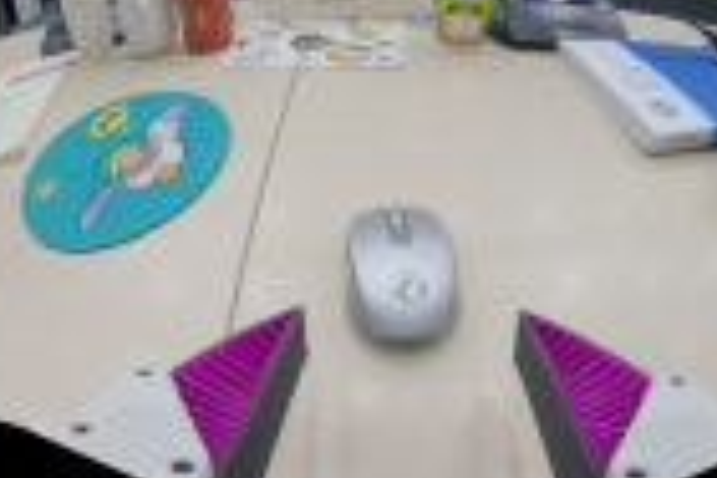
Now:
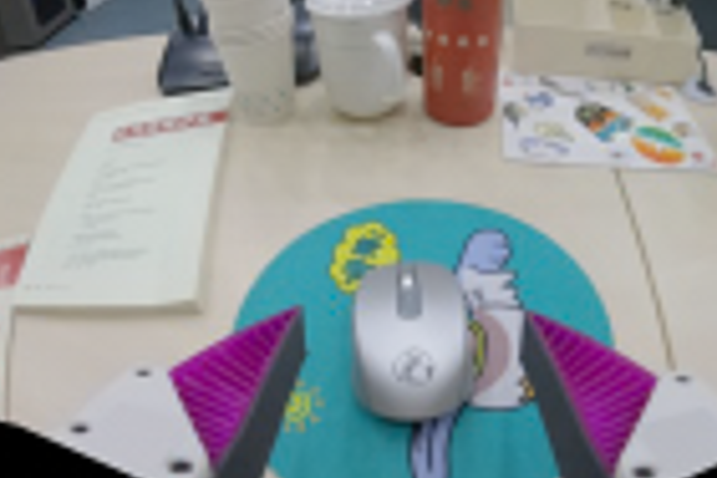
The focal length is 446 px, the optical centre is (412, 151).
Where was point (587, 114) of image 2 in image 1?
[299, 39]
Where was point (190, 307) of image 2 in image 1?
[18, 152]
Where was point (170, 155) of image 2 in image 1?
[34, 86]
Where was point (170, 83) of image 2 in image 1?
[48, 50]
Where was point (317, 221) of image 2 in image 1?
[94, 107]
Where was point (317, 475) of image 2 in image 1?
[41, 220]
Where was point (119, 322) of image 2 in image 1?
out of view
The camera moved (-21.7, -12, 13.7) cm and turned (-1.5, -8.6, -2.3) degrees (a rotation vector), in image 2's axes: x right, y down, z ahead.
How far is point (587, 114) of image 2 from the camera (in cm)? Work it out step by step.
In image 1: (299, 39)
Lens distortion: too large to triangulate
Depth by eye ≈ 40.0 cm
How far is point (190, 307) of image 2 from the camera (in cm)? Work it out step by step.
In image 1: (18, 152)
Lens distortion: too large to triangulate
Depth by eye ≈ 24.0 cm
